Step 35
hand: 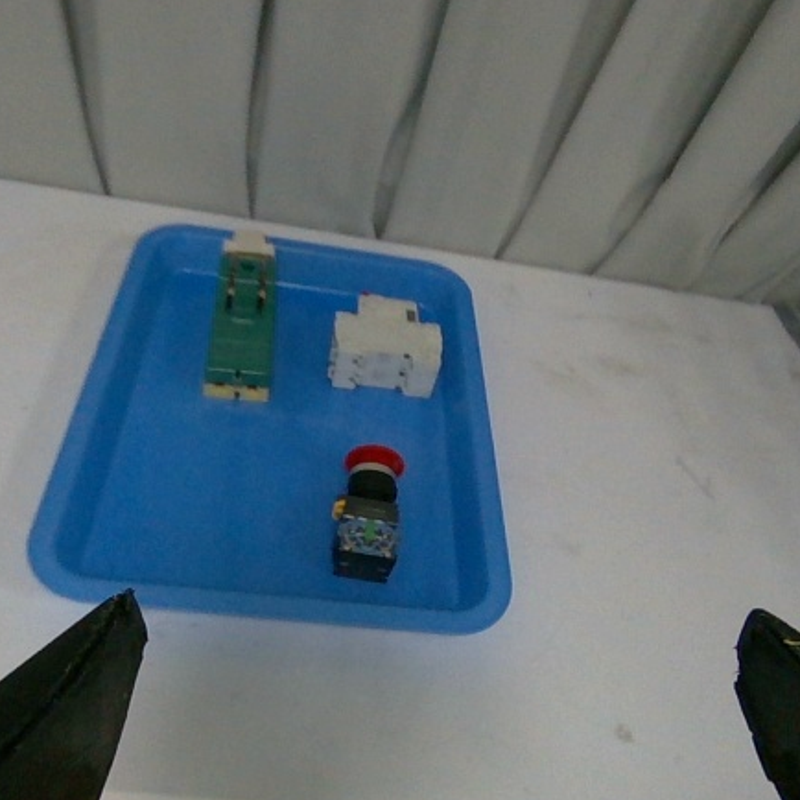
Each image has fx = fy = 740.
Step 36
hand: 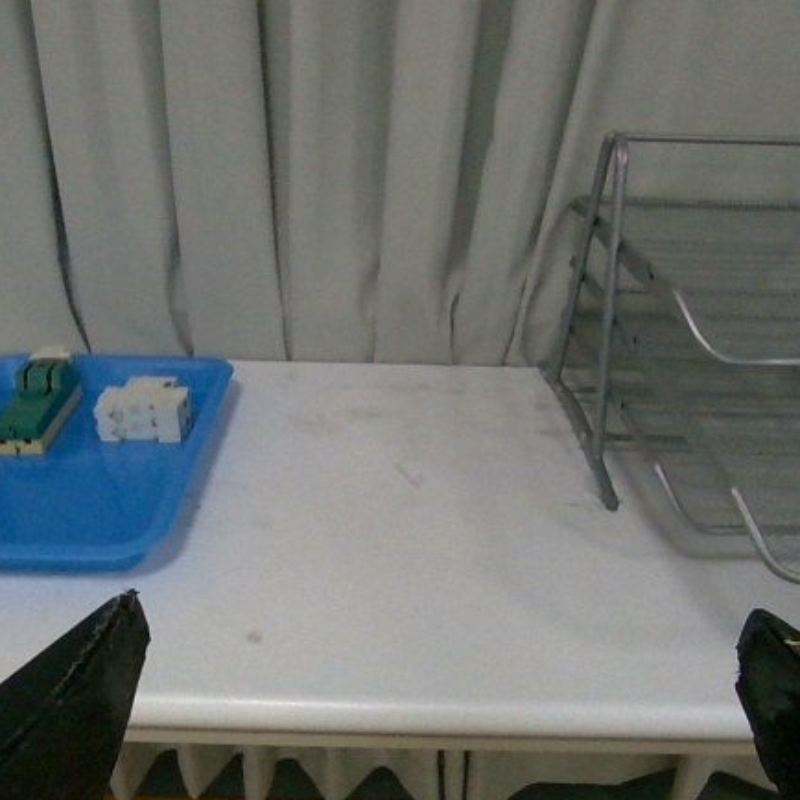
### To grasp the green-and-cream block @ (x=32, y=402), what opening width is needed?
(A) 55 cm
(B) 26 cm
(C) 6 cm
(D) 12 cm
(C) 6 cm

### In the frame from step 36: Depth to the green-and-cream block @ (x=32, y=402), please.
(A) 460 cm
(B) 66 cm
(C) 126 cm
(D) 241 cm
(B) 66 cm

